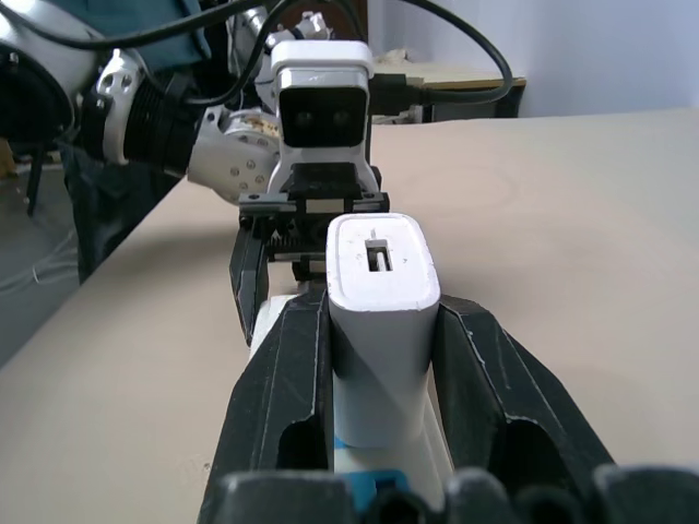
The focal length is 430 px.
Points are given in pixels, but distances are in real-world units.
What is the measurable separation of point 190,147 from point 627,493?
0.933 ft

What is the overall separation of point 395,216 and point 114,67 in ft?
0.783

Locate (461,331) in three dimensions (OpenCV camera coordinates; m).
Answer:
(0.021, 0.012, 0.076)

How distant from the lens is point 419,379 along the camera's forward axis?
93mm

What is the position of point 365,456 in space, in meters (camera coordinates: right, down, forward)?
(0.005, 0.047, 0.103)

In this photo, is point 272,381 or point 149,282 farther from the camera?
point 149,282

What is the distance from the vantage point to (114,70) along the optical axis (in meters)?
0.258

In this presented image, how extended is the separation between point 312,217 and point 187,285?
0.106 meters

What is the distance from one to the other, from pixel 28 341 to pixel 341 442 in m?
0.210

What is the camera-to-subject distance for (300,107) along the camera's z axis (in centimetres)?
20.1

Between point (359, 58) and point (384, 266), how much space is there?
0.446 feet

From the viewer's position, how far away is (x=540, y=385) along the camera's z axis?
0.065 metres

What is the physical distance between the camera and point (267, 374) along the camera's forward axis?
0.066m

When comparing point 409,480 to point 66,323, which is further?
point 66,323

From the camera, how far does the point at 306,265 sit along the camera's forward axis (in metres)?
0.239

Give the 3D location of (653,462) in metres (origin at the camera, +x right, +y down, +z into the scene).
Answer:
(0.111, 0.072, 0.152)

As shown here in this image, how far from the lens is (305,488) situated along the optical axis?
0.049 metres

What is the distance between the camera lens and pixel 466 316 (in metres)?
0.080

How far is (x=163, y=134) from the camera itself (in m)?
0.272

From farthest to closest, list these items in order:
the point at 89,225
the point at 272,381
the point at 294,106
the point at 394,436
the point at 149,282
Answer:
the point at 89,225, the point at 149,282, the point at 294,106, the point at 394,436, the point at 272,381

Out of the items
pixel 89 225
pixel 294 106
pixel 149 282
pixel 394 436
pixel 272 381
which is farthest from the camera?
pixel 89 225

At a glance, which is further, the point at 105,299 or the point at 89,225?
the point at 89,225
